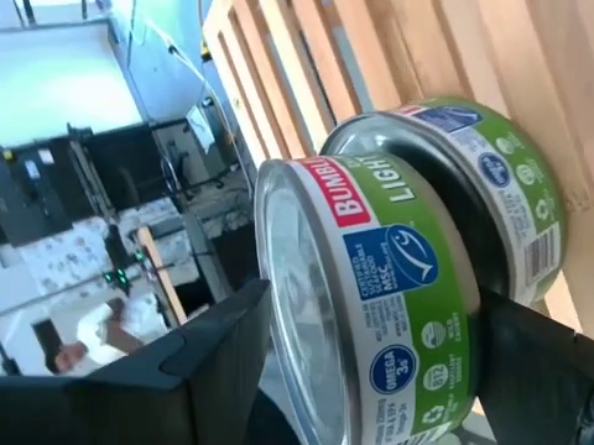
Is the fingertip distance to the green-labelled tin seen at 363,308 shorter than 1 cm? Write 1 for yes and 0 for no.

0

